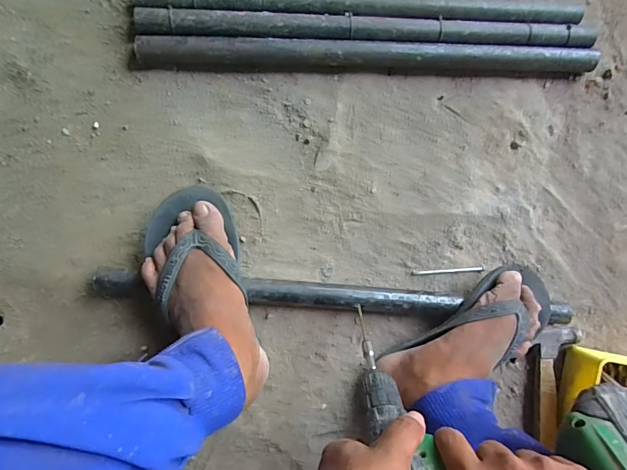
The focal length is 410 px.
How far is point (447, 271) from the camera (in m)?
0.547
